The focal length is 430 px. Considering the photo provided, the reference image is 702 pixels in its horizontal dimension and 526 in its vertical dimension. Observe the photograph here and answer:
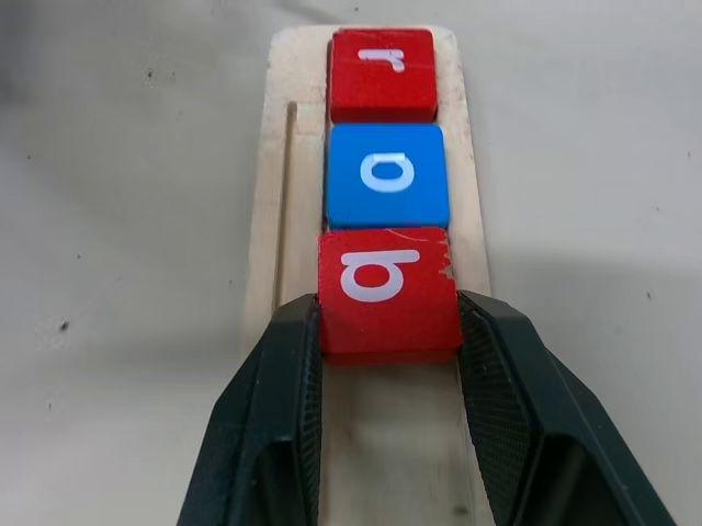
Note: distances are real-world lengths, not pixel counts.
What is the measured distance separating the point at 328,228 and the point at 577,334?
68 mm

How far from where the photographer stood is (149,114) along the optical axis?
0.440 feet

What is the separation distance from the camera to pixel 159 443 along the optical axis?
9.8cm

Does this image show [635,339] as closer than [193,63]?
Yes

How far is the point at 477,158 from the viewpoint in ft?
0.416

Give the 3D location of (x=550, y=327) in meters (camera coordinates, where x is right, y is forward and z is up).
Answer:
(0.051, 0.108, -0.016)

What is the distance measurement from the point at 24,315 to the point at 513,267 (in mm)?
127

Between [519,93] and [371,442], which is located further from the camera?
[519,93]

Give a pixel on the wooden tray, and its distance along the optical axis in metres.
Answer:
[274, 220], 0.116 metres

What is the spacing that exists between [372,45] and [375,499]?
11.9 centimetres

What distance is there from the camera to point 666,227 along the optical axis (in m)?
0.120

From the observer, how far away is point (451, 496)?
0.092 metres

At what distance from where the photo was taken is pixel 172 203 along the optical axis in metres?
0.121

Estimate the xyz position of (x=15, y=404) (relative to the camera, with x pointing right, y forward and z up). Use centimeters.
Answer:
(-7.8, 10.1, -3.4)

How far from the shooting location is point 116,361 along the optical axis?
105 mm

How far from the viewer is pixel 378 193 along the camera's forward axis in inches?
4.25

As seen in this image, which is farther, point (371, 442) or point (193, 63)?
point (193, 63)
